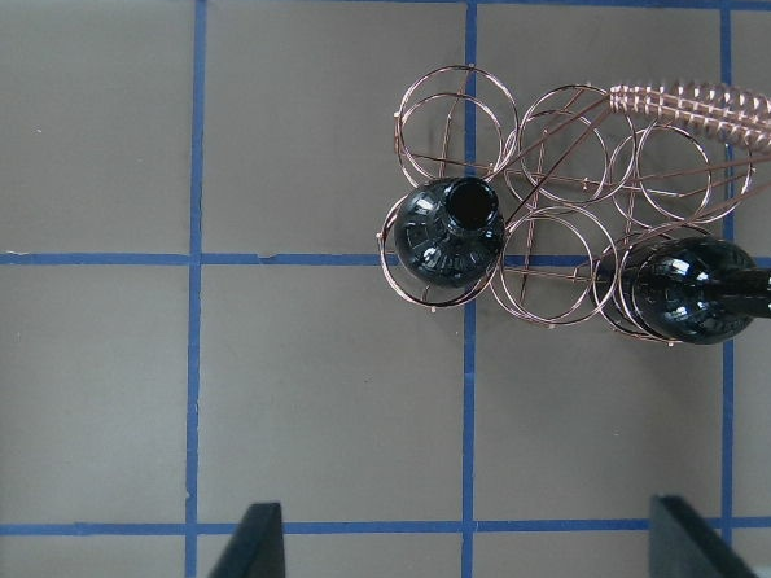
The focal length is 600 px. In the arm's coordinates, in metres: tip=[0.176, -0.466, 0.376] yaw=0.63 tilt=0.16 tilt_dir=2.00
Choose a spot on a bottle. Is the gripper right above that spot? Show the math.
Bottle: at (450, 222)
Spot straight below the gripper: (419, 382)
Gap right in the image ≈ 0.008 m
Gap up in the image ≈ 0.099 m
Image right, in the arm's axes = (cos(yaw), sin(yaw)) = (cos(0.63), sin(0.63)) = (0.808, 0.589)
Image up, in the arm's axes = (-sin(yaw), cos(yaw)) = (-0.589, 0.808)
Move = gap right · image right + gap up · image up = 0.008 · (0.808, 0.589) + 0.099 · (-0.589, 0.808) = (-0.052, 0.085) m
Goal = tip + move = (0.176, -0.466) + (-0.052, 0.085) = (0.124, -0.381) m
Distance to move = √((-0.052)² + 0.085²) = 0.100 m
Lined up (within 0.02 m)? 0.100 ≥ 0.02, so no
